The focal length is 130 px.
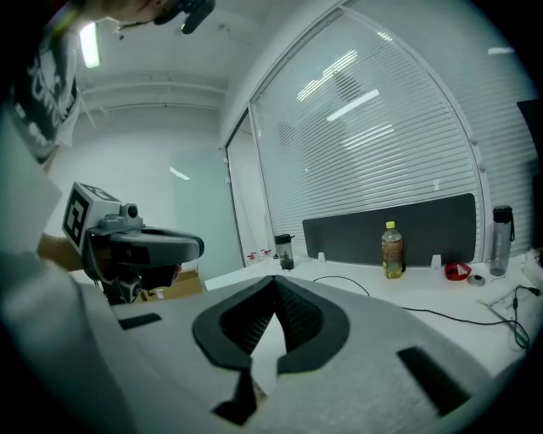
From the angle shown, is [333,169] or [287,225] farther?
[287,225]

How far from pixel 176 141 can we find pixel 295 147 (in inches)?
78.09

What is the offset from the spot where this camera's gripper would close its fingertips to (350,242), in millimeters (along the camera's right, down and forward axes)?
(380, 88, 437)

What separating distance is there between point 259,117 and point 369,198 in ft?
3.989

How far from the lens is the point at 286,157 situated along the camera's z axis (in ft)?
2.878

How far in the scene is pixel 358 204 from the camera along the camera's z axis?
1.756 ft

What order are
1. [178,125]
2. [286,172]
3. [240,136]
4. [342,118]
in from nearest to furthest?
1. [342,118]
2. [286,172]
3. [178,125]
4. [240,136]

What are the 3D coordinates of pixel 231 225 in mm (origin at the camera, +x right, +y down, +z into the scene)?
(-617, 179, 1860)

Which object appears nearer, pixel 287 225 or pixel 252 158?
pixel 287 225

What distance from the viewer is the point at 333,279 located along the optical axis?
475 mm

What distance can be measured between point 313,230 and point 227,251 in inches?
57.53

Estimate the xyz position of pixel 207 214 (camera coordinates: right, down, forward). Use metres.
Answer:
(-0.933, 0.012, 1.720)

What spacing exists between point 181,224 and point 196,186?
577 millimetres

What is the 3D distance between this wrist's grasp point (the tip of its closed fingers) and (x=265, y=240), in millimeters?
2332

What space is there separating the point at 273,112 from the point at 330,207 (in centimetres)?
92.0

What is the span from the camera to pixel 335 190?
0.624m

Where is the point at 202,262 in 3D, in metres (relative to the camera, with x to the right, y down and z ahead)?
(-0.974, 0.687, 1.586)

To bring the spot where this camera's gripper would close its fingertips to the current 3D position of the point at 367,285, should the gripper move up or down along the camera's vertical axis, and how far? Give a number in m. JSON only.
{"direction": "down", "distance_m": 0.207}

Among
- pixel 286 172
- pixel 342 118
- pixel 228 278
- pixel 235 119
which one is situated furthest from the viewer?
pixel 235 119

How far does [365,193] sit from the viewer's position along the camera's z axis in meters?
0.503

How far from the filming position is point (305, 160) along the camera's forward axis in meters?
0.750

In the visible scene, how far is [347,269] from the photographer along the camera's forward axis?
0.522 metres

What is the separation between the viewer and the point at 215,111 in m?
1.983

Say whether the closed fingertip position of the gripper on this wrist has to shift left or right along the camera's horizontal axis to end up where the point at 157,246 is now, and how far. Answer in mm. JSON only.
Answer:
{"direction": "left", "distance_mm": 105}

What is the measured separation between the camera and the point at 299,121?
74.0cm

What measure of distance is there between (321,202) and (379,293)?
0.518 meters
